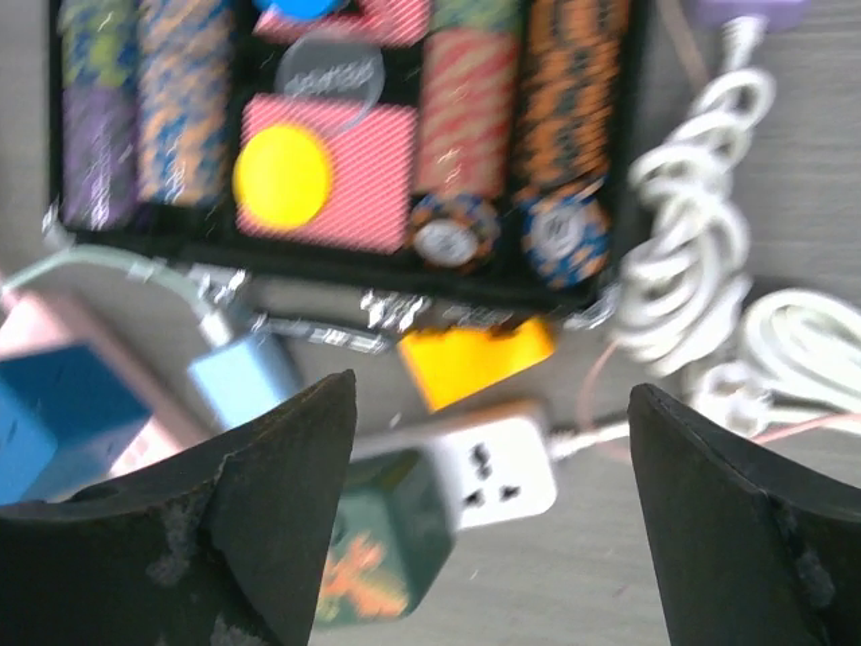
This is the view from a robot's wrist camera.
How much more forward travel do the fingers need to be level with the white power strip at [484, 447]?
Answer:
2.0 inches from the fingertips.
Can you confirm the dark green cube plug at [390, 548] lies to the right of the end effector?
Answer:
no
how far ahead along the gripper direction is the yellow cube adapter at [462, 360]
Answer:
About 3.2 inches.
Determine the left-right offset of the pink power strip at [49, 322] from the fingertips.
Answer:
That's 10.0 inches to the left.
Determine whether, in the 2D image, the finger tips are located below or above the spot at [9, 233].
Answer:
In the 2D image, the finger tips are below the spot at [9, 233].
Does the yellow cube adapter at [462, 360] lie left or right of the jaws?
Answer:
Looks like left.
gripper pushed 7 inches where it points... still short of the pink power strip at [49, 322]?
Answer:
no
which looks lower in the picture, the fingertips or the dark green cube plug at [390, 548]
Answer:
In the picture, the dark green cube plug at [390, 548] appears lower than the fingertips.
